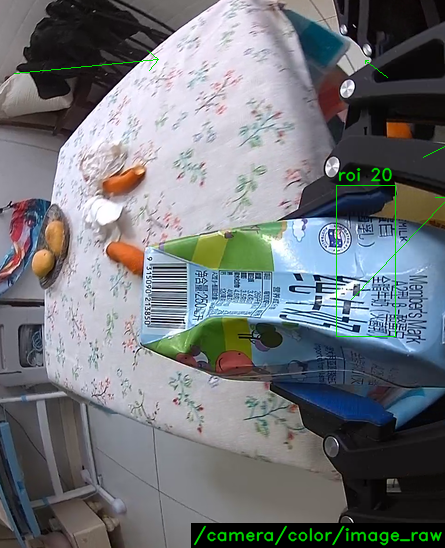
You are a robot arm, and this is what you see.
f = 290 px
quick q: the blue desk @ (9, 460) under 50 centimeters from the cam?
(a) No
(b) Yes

a

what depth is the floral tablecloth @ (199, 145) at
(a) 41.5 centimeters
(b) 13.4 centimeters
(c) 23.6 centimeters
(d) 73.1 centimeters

c

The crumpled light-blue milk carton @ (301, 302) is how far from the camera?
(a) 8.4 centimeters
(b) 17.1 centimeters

a

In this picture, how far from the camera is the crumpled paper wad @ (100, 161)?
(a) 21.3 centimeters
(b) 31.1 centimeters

b

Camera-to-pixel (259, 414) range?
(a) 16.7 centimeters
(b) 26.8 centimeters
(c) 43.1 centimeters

a

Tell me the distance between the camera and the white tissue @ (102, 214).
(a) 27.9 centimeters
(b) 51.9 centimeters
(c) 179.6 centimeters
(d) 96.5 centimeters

a

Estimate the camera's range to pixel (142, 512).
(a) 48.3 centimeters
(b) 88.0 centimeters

b

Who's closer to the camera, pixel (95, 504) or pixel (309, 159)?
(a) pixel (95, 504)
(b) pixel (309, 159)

b

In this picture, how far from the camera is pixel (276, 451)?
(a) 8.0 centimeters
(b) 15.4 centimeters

b

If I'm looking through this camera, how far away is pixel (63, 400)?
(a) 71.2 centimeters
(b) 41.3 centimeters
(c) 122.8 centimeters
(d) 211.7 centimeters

c

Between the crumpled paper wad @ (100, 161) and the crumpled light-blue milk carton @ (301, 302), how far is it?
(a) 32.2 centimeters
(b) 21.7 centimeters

a

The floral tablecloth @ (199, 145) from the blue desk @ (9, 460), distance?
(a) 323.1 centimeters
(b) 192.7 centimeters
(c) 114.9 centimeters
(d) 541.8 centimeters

c

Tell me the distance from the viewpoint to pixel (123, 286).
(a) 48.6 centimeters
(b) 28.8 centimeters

b

